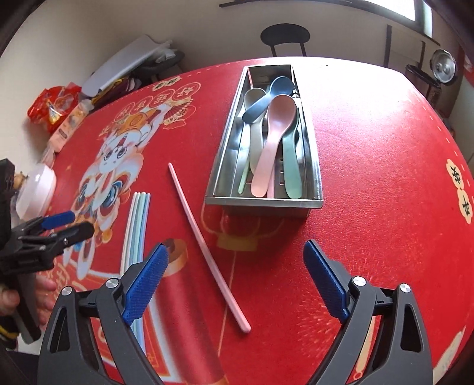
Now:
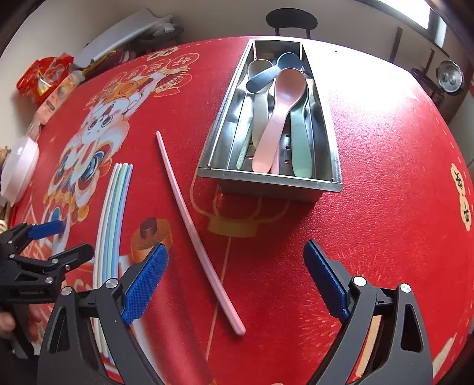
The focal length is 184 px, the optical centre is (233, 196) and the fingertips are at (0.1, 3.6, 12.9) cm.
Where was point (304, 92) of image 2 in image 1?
[294, 117]
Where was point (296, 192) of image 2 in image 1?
[287, 211]
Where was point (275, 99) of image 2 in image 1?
[268, 127]
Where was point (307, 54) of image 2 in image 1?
[296, 77]
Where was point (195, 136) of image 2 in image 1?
[202, 166]
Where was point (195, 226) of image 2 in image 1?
[206, 243]
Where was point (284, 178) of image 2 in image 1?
[275, 200]
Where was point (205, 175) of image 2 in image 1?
[211, 203]
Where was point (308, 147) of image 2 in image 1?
[298, 169]
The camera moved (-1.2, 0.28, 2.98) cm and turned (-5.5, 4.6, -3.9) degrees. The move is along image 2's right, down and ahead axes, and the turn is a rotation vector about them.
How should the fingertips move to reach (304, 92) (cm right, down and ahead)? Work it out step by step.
Same point in image 1: (294, 117)
Lens distortion: too large to triangulate
Depth ~ 17.2 cm
Right of the camera ~ 8.0 cm
Down from the camera ~ -11.8 cm
From the fingertips = (right, down, depth) - fingertips = (8.0, -11.8, 17.2) - (0.1, 3.6, 12.9) = (7.9, -15.4, 4.3) cm
Between the fingers? no
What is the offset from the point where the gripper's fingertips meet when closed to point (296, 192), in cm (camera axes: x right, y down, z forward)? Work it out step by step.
Same point in image 1: (287, 211)
Lens distortion: small
Corrected for the turn = (287, 211) rotated by (5.5, -4.6, 3.9) degrees = (271, 196)
Shift in x = 271 - 296 = -25 px
Pixels from centre = 271 - 233 = 38 px
Depth = (focal length * move right - pixels from centre * move ahead) / shift = (184 * (-1.2) - 38 * 2.98) / (-25) = (-220.8 - 113.24) / (-25) = -334.04 / (-25) = 13.4 cm
Right of the camera ~ 4.7 cm
Down from the camera ~ -0.4 cm
From the fingertips = (right, down, depth) - fingertips = (4.7, -0.4, 13.4) - (0.1, 3.6, 12.9) = (4.6, -4.0, 0.5) cm
Between the fingers? no
